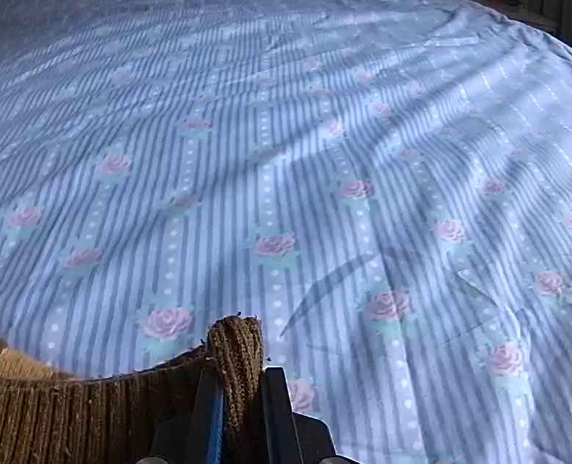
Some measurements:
Estimate the depth separation of the spot at pixel (374, 96) relative to the spot at pixel (67, 409).
=> The spot at pixel (374, 96) is 10.7 inches farther back.
Estimate the depth separation of the spot at pixel (390, 95) relative to the spot at pixel (242, 424).
=> The spot at pixel (390, 95) is 12.0 inches farther back.
Estimate the depth separation of the spot at pixel (507, 135) relative to the spot at pixel (85, 225).
=> The spot at pixel (507, 135) is 4.5 inches farther back.
